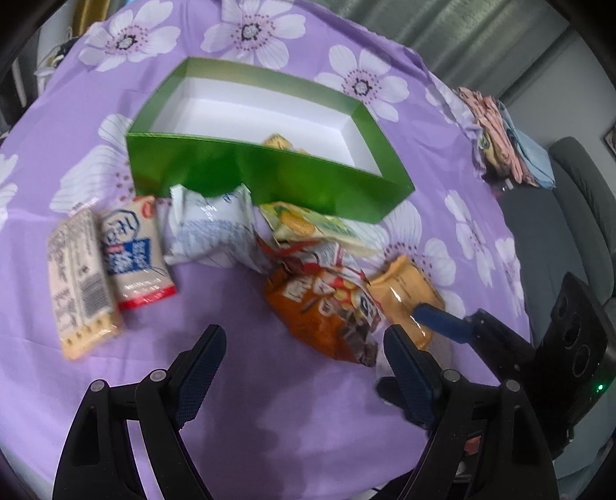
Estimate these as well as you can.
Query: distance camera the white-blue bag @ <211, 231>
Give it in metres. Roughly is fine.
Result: around 0.14 metres
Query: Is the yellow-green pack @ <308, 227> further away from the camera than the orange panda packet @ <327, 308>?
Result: yes
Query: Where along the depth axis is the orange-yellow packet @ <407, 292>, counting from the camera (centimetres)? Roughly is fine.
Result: around 21 centimetres
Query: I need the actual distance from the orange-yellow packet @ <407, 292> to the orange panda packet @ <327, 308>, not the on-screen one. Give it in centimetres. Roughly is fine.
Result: around 10 centimetres
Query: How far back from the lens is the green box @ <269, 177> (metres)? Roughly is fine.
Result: around 0.18 metres
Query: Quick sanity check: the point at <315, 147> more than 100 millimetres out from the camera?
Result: yes
